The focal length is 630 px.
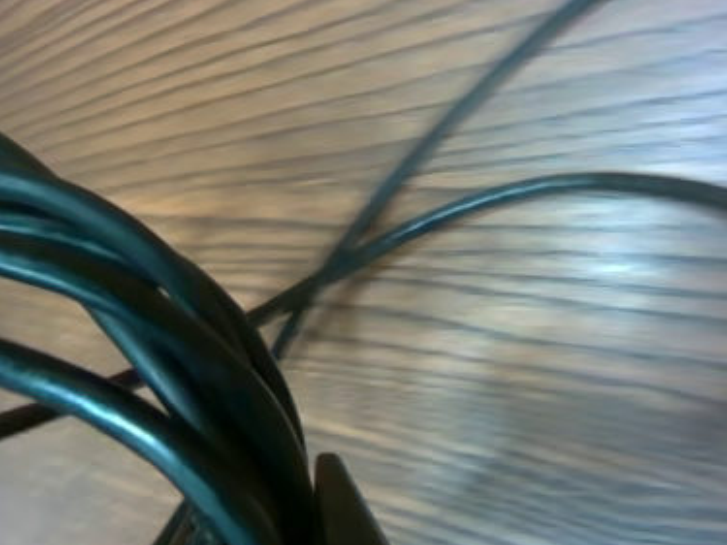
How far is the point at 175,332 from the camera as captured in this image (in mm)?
75

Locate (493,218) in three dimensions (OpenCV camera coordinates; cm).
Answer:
(3.3, -1.4, 16.4)

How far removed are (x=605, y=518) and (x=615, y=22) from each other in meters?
0.116

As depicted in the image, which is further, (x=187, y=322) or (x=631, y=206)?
(x=631, y=206)

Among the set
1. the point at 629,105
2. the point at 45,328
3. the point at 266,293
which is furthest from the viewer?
the point at 45,328

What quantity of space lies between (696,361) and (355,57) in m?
0.117

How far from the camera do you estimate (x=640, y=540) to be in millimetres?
151

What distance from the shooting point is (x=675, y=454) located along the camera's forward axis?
0.482ft

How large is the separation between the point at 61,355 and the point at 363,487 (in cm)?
13.7

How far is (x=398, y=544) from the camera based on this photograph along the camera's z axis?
0.582 feet

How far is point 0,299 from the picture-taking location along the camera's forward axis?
0.259m

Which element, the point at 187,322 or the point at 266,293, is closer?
the point at 187,322

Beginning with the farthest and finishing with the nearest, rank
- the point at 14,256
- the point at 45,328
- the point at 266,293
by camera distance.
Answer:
the point at 45,328
the point at 266,293
the point at 14,256

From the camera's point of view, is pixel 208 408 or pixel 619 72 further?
pixel 619 72

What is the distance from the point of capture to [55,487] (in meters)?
0.244

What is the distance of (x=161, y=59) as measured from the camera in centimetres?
21.6

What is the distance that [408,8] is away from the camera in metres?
0.174

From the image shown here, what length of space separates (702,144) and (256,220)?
0.121 m

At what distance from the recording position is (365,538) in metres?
0.067

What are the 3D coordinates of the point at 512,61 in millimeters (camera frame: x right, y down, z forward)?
(37, -54, 162)

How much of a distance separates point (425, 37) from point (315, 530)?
0.136 meters

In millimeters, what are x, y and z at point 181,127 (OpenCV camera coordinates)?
(-63, -50, 212)

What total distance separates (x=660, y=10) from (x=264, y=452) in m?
0.133
